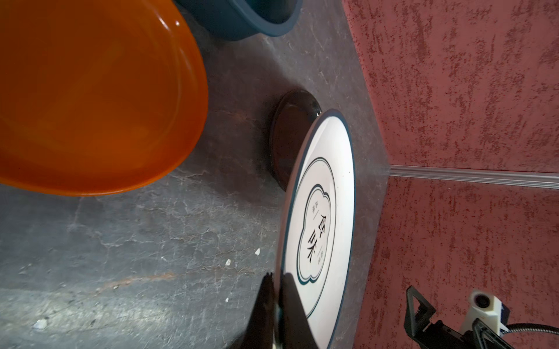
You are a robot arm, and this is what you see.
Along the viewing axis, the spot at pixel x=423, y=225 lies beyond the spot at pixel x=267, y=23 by 58.5 cm.
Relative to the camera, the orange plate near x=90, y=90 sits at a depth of 13.0 cm.
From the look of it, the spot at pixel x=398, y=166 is 85.3 cm from the camera.
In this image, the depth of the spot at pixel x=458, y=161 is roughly 70.2 cm.
